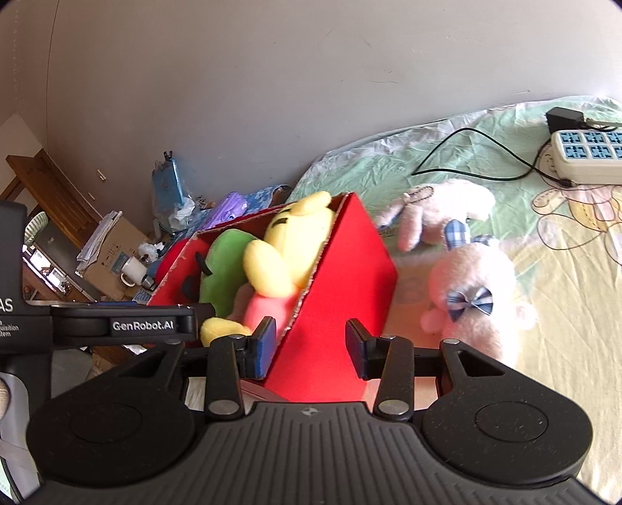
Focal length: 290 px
1. What's the distance from my viewpoint to the point at column 486, row 284?
A) 0.360 m B) 0.207 m
B) 0.207 m
2. Given the point at column 331, row 277 and the point at column 285, row 335, return the one closer to the camera.
A) the point at column 285, row 335 B) the point at column 331, row 277
A) the point at column 285, row 335
3. Need depth of the point at column 183, row 171 from the camera.
A) 0.589 m B) 1.085 m
B) 1.085 m
4. Which of the point at column 220, row 265 or the point at column 313, row 357 is the shorter distance from the camera?
A) the point at column 220, row 265 B) the point at column 313, row 357
B) the point at column 313, row 357
5. how far apart the point at column 486, row 284 and the point at column 293, row 294
A) 0.017 m B) 0.158 m C) 0.036 m D) 0.075 m
B) 0.158 m
